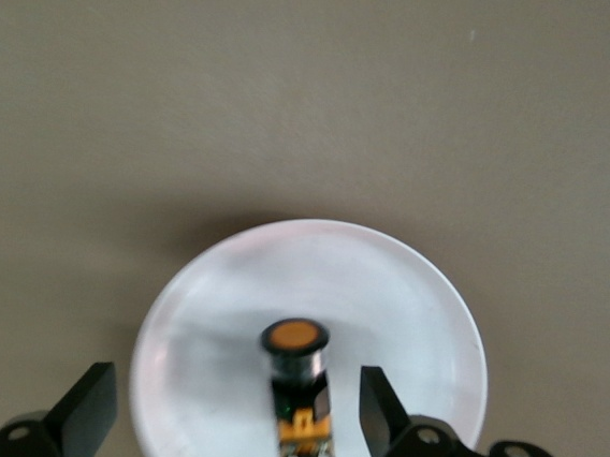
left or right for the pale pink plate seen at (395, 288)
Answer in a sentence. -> With respect to the fingers, the pale pink plate seen at (395, 288) is located on the right.
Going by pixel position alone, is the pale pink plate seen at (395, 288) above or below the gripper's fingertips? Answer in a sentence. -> The pale pink plate seen at (395, 288) appears above the gripper's fingertips in the image.
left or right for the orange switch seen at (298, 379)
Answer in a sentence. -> With respect to the fingers, the orange switch seen at (298, 379) is located on the right.
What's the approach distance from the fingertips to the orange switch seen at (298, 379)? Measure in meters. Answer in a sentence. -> The orange switch seen at (298, 379) lies ahead of the gripper tips, along the gripper axis, by 0.029 meters.
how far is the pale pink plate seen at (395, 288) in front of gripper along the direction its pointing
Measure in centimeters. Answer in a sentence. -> The axial distance from the jaws to the pale pink plate seen at (395, 288) is 5.8 centimeters.
